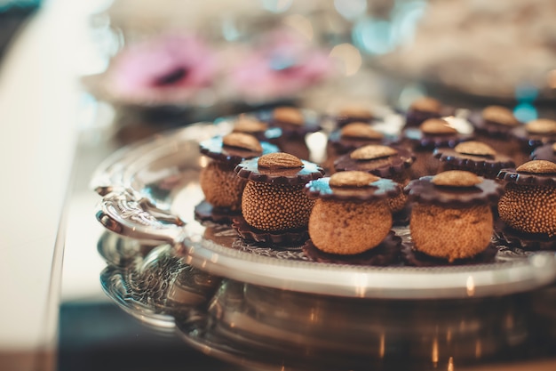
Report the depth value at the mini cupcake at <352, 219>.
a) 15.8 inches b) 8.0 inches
a)
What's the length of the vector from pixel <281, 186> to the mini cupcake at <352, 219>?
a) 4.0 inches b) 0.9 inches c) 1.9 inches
c)
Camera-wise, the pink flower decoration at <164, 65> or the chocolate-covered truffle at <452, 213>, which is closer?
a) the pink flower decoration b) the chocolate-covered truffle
b)
